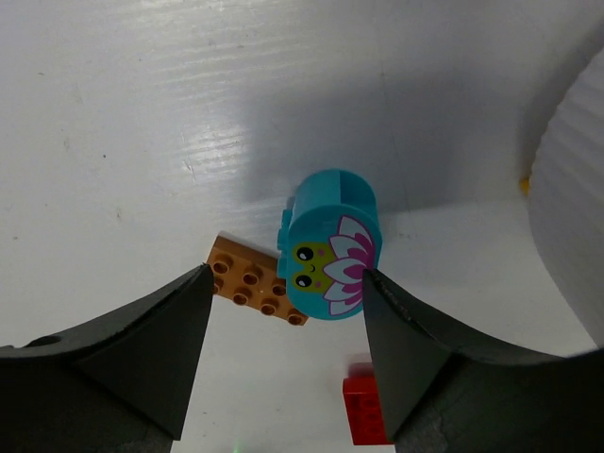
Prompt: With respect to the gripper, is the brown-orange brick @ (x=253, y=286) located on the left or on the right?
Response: left

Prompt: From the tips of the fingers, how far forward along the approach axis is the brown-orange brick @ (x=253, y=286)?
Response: 2.0 cm

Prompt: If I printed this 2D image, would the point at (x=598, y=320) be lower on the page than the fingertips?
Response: yes

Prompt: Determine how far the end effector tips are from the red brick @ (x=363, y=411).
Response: 13.8 cm

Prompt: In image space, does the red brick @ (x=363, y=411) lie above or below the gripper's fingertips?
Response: below

